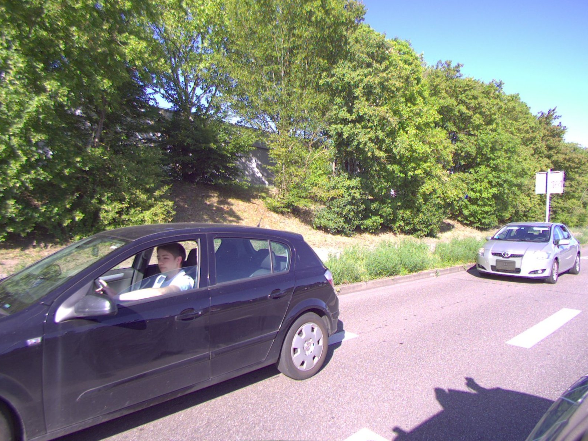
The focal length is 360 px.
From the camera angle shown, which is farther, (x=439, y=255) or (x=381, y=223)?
(x=381, y=223)

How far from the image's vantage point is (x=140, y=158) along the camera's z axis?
1079cm

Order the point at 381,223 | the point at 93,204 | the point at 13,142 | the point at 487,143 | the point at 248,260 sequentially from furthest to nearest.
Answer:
the point at 487,143 > the point at 381,223 > the point at 93,204 > the point at 13,142 > the point at 248,260

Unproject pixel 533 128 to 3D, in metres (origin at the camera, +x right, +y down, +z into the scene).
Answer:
(20.87, -7.72, 32.76)

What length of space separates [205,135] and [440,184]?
1189cm

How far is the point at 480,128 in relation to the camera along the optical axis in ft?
83.0

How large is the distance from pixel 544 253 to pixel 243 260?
27.3 feet

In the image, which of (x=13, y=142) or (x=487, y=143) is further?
(x=487, y=143)

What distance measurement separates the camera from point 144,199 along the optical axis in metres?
10.1

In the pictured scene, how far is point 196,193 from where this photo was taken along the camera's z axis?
1442cm

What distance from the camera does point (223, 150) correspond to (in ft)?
44.3

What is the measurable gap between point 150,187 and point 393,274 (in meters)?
7.34

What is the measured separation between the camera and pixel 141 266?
154 inches

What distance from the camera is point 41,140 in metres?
7.71

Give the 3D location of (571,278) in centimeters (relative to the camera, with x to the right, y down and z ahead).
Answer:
(724, 145, 987)

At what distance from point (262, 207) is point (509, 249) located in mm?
9174

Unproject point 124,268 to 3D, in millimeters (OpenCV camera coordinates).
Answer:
(-1808, 492, 3805)

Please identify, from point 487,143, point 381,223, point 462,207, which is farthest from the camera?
point 462,207

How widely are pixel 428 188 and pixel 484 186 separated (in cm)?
873

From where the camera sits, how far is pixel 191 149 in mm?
14714

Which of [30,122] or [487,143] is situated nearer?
[30,122]

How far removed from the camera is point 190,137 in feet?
43.5

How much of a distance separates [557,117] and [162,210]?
39.7 m
